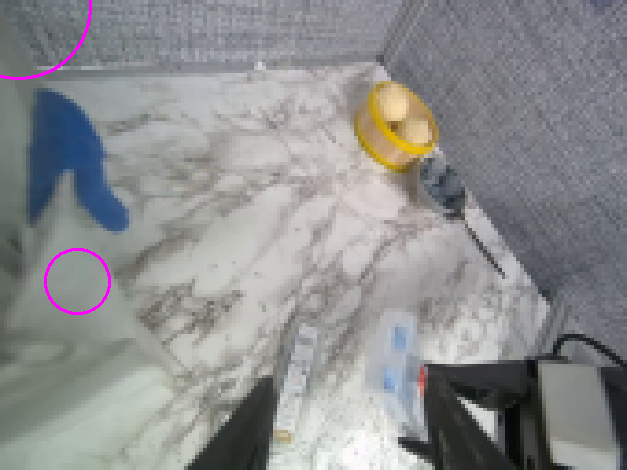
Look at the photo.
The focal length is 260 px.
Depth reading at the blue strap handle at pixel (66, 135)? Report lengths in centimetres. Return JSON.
{"answer_cm": 11.3}
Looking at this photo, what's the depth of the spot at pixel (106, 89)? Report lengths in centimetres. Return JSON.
{"answer_cm": 36.1}
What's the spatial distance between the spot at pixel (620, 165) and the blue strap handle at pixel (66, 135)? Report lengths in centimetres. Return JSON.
{"answer_cm": 74.4}
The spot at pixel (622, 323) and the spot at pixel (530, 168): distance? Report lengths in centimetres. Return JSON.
{"answer_cm": 38.0}
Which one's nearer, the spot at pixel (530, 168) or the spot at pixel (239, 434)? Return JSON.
{"answer": "spot at pixel (239, 434)"}
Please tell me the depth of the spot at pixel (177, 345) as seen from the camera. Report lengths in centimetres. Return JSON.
{"answer_cm": 28.4}
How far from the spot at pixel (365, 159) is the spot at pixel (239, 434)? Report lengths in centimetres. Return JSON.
{"answer_cm": 48.4}
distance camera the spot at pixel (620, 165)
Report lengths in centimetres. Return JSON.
{"answer_cm": 42.8}
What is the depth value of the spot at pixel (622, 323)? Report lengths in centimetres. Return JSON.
{"answer_cm": 49.8}
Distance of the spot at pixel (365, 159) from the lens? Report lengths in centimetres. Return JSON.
{"answer_cm": 50.0}
